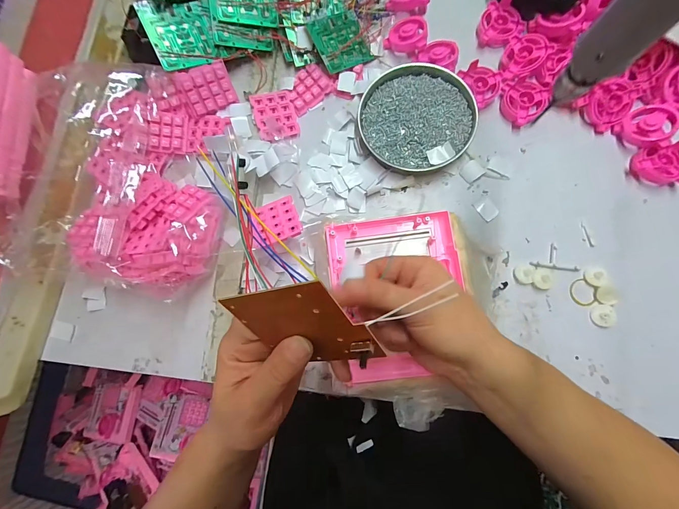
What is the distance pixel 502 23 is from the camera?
39.0cm

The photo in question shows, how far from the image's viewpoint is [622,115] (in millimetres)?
366

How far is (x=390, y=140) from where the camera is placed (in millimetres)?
386

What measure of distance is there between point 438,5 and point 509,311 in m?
0.438

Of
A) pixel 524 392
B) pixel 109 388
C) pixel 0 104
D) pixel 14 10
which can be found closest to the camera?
pixel 524 392

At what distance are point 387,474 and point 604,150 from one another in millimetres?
473

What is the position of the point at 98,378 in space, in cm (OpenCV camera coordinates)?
(-64.9, 33.3, 84.2)

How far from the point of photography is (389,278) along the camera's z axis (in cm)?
24.7

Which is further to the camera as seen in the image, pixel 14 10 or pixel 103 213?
pixel 14 10

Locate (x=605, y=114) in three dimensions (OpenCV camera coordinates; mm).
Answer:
(309, -163, 364)

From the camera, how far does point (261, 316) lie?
186mm

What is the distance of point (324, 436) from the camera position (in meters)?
0.387

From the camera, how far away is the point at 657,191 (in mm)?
360

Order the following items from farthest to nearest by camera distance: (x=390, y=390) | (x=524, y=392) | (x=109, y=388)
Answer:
1. (x=109, y=388)
2. (x=390, y=390)
3. (x=524, y=392)

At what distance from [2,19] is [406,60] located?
21.54 inches

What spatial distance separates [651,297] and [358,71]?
426 millimetres

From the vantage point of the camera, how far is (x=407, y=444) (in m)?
0.403

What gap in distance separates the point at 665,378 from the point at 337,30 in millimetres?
542

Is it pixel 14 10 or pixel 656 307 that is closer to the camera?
pixel 656 307

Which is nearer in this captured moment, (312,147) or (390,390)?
(390,390)

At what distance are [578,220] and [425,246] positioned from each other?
7.39 inches

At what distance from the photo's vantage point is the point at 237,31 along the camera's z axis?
386 millimetres

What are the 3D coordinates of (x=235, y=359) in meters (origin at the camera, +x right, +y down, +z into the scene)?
(-0.067, 0.068, 0.201)
